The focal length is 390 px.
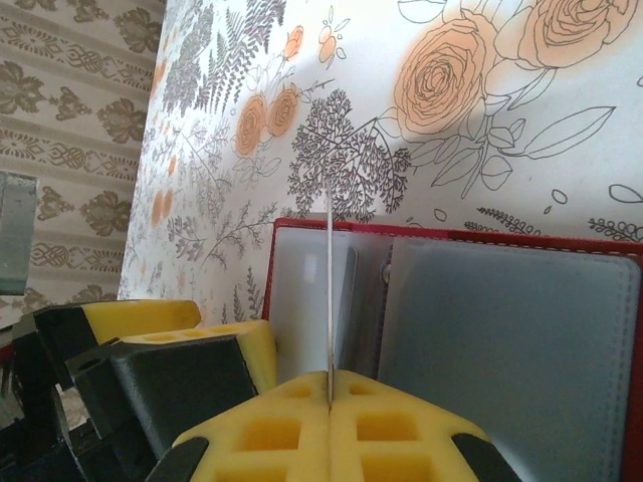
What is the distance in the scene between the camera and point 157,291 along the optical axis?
0.371 metres

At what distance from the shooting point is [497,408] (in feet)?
0.309

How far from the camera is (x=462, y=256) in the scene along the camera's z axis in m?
0.107

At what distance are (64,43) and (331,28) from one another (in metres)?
0.537

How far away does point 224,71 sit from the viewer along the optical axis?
11.89 inches

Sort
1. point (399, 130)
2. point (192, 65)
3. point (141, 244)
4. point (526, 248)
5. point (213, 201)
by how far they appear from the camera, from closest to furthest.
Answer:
1. point (526, 248)
2. point (399, 130)
3. point (213, 201)
4. point (192, 65)
5. point (141, 244)

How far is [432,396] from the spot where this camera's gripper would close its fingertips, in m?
0.034

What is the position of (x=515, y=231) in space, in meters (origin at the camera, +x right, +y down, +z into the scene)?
(0.050, -0.002, 0.101)

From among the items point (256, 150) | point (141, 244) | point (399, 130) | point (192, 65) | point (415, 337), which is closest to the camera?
point (415, 337)

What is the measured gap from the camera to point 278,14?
0.780ft

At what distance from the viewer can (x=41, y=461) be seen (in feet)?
0.379

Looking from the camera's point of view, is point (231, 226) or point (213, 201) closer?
point (231, 226)

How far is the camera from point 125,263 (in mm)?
518

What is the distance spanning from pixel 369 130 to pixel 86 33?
1.949 ft

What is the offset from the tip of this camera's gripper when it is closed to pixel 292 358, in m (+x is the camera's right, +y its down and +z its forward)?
(-0.014, 0.011, 0.060)

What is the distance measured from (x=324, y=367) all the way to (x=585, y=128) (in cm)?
10.5

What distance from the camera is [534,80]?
0.103 metres

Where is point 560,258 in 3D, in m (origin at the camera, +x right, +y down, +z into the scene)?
(0.053, 0.004, 0.088)

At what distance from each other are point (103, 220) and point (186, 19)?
316 mm

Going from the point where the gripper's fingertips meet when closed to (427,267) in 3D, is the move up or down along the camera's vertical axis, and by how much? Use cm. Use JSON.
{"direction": "up", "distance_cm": 2.8}

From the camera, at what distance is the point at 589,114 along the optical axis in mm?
91

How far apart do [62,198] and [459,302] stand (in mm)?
608

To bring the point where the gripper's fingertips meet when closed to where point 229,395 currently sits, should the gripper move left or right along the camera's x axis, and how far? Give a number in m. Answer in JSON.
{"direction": "left", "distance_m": 0.032}

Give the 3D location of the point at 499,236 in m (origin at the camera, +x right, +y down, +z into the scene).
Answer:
(0.047, -0.001, 0.104)

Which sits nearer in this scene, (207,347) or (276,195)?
(207,347)

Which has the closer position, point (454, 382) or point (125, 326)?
point (454, 382)
